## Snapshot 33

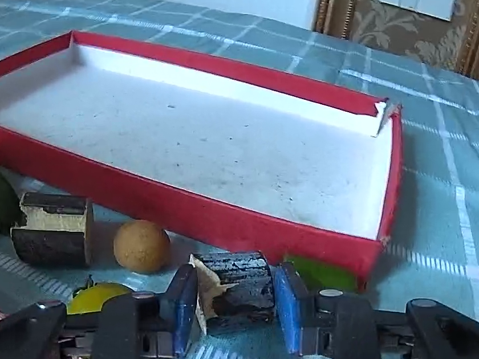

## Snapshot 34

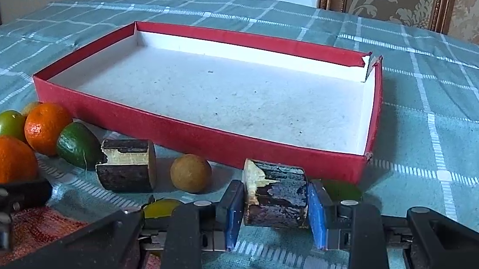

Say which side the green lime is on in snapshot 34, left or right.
left
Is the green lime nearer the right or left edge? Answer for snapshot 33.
right
